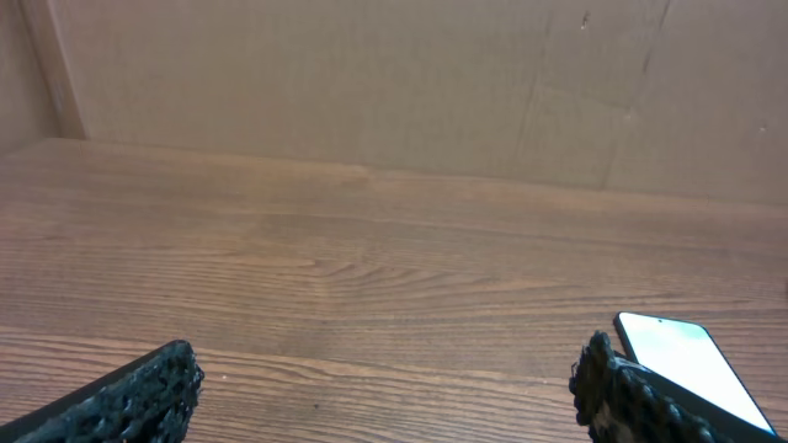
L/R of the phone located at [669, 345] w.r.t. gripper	right
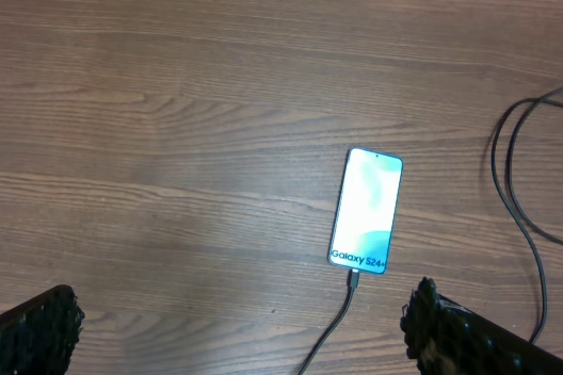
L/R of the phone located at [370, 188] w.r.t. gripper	right
